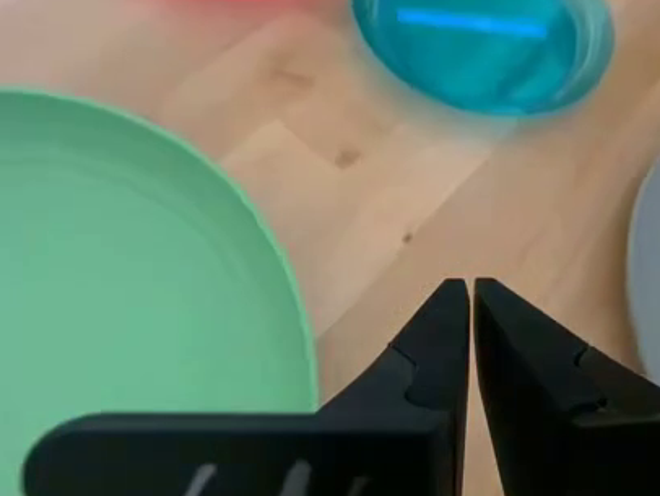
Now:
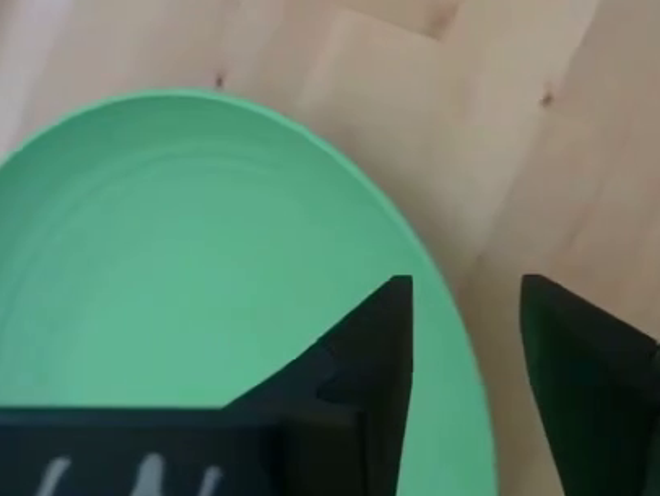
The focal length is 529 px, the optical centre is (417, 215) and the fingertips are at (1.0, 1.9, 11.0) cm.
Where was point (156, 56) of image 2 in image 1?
[96, 82]
